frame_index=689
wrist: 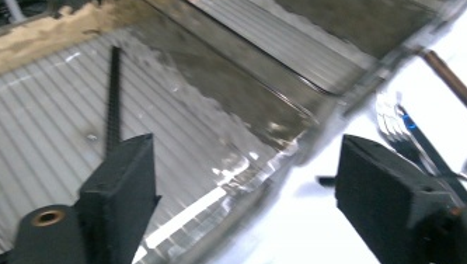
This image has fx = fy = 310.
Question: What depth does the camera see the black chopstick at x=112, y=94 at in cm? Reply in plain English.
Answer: The black chopstick at x=112, y=94 sits 25.6 centimeters from the camera.

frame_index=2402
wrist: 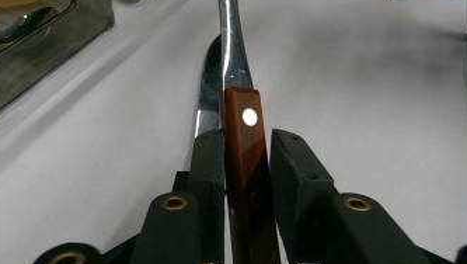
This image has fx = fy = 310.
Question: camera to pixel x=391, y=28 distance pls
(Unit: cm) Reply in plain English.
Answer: The distance from the camera to pixel x=391, y=28 is 27.5 centimeters.

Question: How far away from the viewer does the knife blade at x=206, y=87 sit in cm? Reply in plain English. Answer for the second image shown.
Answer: The knife blade at x=206, y=87 appears at a camera distance of 19.7 centimeters.

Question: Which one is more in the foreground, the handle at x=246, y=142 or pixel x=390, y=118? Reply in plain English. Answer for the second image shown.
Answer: Of the handle at x=246, y=142 and pixel x=390, y=118, nearest the camera position is the handle at x=246, y=142.

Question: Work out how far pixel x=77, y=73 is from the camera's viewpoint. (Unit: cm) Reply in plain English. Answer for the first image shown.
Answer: Relative to the camera, pixel x=77, y=73 sits at a depth of 26.8 centimeters.

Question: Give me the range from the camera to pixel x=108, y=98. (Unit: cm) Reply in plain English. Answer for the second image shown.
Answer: The z-distance from the camera to pixel x=108, y=98 is 18.4 centimeters.

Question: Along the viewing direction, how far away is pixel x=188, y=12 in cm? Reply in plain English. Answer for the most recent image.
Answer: As far as I can tell, pixel x=188, y=12 is 25.0 centimeters from the camera.

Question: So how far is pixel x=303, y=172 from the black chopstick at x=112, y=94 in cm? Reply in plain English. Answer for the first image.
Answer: The distance separating pixel x=303, y=172 and the black chopstick at x=112, y=94 is roughly 16.9 centimeters.

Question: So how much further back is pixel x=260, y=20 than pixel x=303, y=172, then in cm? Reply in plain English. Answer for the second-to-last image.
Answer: The distance from the camera to pixel x=260, y=20 minus the distance to pixel x=303, y=172 comes out to 12.4 centimeters.

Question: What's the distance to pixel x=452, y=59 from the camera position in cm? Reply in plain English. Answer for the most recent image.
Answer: Pixel x=452, y=59 sits 25.9 centimeters from the camera.

